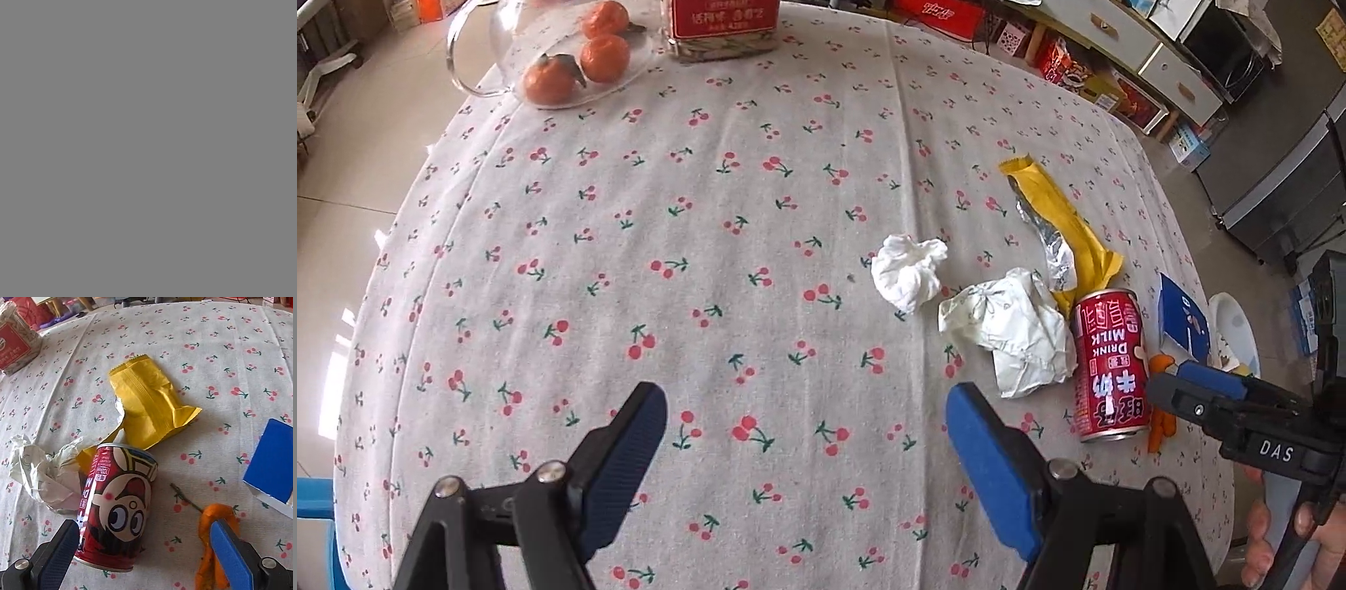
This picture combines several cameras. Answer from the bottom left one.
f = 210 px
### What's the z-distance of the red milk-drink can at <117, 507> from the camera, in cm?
13.0 centimetres

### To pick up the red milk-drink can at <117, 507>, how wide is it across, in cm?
4.9 centimetres

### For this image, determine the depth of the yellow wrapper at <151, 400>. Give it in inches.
7.5 inches

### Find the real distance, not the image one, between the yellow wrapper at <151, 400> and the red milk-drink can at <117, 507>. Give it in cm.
11.1 centimetres

